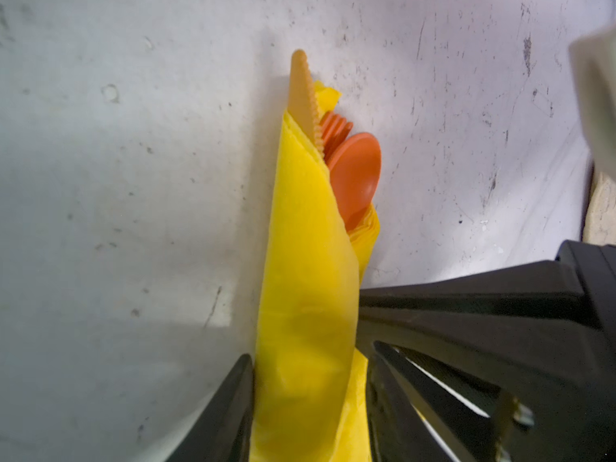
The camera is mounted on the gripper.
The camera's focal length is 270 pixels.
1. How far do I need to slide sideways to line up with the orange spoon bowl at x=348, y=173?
right 15 millimeters
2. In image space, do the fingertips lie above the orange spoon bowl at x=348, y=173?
no
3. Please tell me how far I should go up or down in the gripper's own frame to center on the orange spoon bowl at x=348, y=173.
up 54 millimeters
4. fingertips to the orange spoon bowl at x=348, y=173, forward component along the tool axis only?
about 40 millimeters
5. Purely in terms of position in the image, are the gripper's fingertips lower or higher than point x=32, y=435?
higher
